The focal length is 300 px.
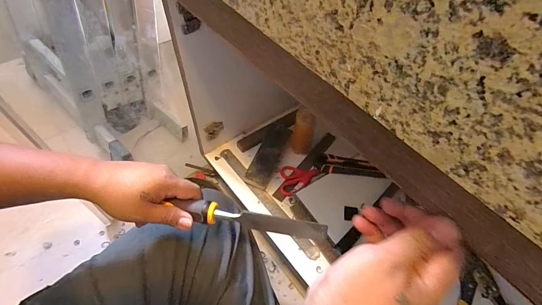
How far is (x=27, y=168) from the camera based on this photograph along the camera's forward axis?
33.8 cm

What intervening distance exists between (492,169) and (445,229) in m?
0.097

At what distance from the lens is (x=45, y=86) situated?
109.1 cm

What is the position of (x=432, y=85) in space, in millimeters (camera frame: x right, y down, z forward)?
(76, -32, 141)

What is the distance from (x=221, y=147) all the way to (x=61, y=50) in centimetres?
68.0

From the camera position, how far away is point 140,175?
1.181 ft

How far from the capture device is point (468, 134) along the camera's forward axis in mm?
139

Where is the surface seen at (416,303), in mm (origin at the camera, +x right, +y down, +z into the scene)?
(102, 106, 211)

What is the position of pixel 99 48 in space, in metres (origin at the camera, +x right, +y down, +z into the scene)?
(-0.470, -0.285, 0.822)

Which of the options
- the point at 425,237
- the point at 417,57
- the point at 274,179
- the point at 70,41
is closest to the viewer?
the point at 417,57

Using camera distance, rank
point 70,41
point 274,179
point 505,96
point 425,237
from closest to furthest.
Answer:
1. point 505,96
2. point 425,237
3. point 274,179
4. point 70,41

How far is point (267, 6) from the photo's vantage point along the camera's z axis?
0.214m

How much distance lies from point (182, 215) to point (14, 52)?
1308 millimetres

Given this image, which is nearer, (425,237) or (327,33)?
(327,33)

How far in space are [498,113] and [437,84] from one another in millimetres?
28

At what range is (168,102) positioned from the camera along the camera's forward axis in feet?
3.389

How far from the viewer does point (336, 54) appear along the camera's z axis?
182 millimetres

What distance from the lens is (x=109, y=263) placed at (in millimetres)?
426

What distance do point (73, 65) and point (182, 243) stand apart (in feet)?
2.910

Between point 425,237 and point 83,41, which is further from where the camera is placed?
point 83,41

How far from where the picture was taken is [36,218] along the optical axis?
829mm

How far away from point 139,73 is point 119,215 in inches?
27.98

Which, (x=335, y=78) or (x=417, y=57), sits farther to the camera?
(x=335, y=78)
